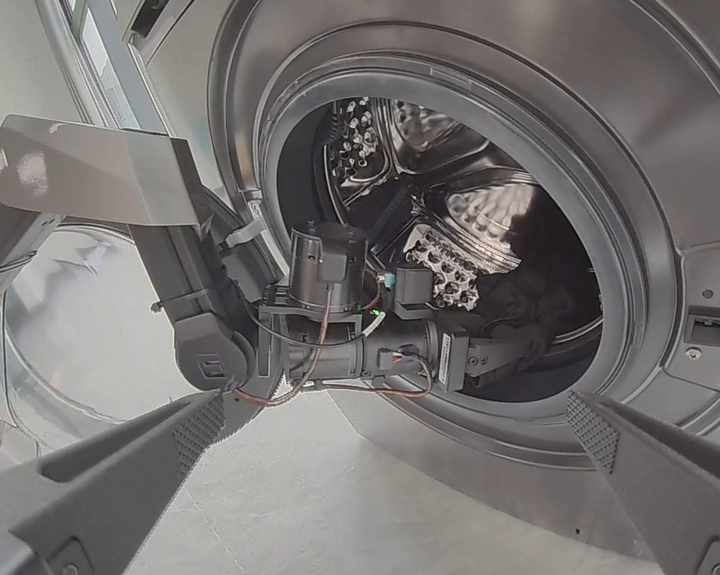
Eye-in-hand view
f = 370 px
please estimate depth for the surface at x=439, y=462 In camera coordinates, the surface at x=439, y=462 has a depth of 517 mm.
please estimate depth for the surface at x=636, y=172 In camera coordinates, the surface at x=636, y=172 has a depth of 122 mm.
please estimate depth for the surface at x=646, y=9 In camera coordinates, the surface at x=646, y=9 has a depth of 76 mm.
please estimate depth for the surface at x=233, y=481 In camera coordinates, the surface at x=233, y=481 has a depth of 746 mm.
